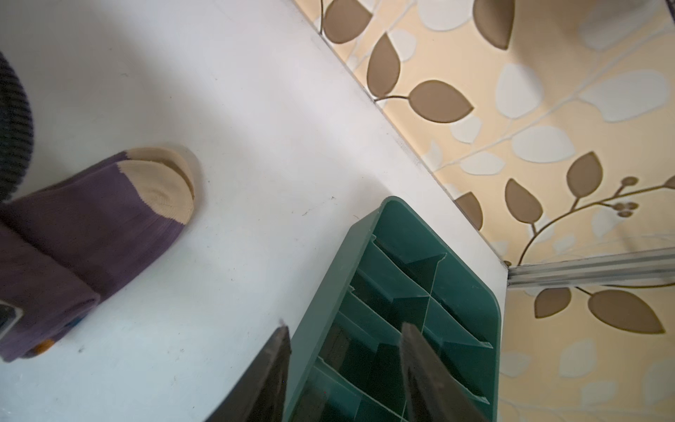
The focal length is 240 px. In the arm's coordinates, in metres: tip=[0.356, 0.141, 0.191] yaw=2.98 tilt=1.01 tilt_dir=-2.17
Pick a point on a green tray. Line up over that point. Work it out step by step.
Green tray: pixel (489, 310)
Where the gripper would land: (240, 324)
Gap right in the image ≈ 0.311 m
Gap up in the image ≈ 0.012 m
Image right, in the arm's axes = (cos(yaw), sin(yaw)) = (cos(2.98), sin(2.98)) = (-0.987, 0.161)
Image up, in the arm's axes = (-sin(yaw), cos(yaw)) = (-0.161, -0.987)
Move = gap right × image right + gap up × image up = 0.311 × (-0.987, 0.161) + 0.012 × (-0.161, -0.987) = (-0.309, 0.038) m
Target = tip + move = (0.356, 0.141) + (-0.309, 0.038) = (0.047, 0.179) m
Length of the move = √((-0.309)² + 0.038²) = 0.311 m
Lined up before the move (within 0.02 m)? 0.311 ≥ 0.02, so no
